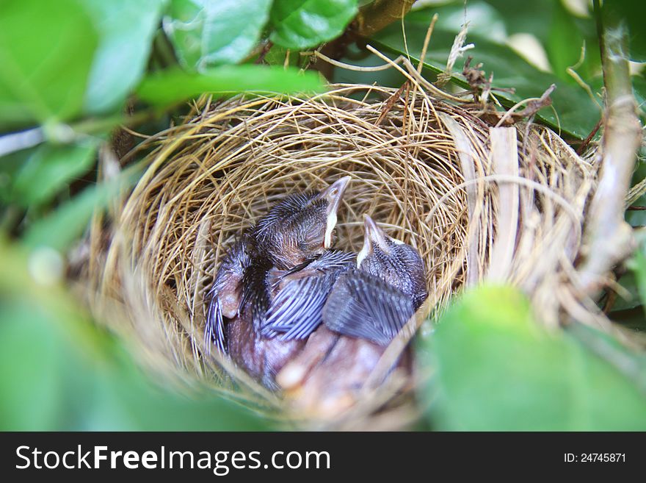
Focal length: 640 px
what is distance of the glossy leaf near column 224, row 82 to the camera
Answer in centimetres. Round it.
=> 17 centimetres.
